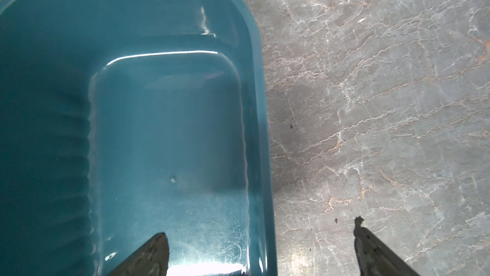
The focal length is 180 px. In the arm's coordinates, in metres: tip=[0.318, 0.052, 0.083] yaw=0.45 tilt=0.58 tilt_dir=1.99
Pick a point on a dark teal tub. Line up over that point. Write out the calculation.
Dark teal tub: at (134, 145)
Spot straight below the gripper: (260, 243)
Error right in the image: about -0.113 m
Error up in the image: about 0.057 m
Image right, in the arm's axes = (cos(yaw), sin(yaw)) = (cos(0.45), sin(0.45)) = (0.900, 0.435)
Image up, in the arm's axes = (-sin(yaw), cos(yaw)) = (-0.435, 0.900)
Move = error right * image right + error up * image up = -0.113 * (0.900, 0.435) + 0.057 * (-0.435, 0.900) = (-0.126, 0.002) m
Target = tip + move = (0.318, 0.052) + (-0.126, 0.002) = (0.192, 0.054) m
Distance to move = sqrt((-0.126)^2 + 0.002^2) = 0.126 m
Already lined up (within 0.02 m)? 0.126 >= 0.02, so no
